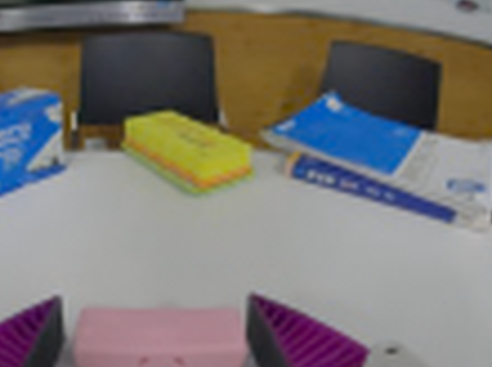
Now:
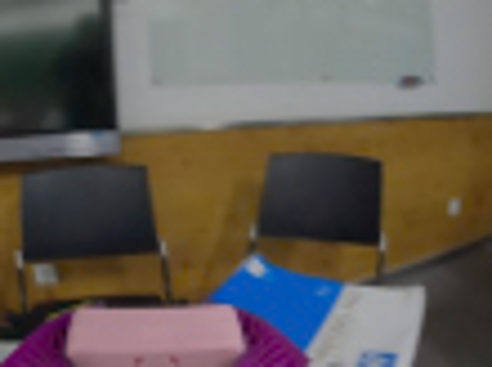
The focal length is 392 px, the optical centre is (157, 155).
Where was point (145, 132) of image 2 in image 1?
[209, 8]
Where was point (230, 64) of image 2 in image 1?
out of view
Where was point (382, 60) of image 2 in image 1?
out of view
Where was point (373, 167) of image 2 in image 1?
[432, 68]
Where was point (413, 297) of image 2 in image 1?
[488, 150]
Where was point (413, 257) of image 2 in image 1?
hidden
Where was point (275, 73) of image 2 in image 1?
out of view
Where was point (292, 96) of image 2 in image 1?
out of view
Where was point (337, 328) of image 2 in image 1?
[420, 159]
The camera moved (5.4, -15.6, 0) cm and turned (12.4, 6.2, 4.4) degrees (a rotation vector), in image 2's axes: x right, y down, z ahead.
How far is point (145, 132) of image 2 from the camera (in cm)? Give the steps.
In image 1: (209, 8)
Lens distortion: too large to triangulate
Depth by eye ≈ 148.7 cm
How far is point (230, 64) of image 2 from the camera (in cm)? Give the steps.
In image 1: out of view, so can't triangulate
Depth by eye ≈ 149.9 cm
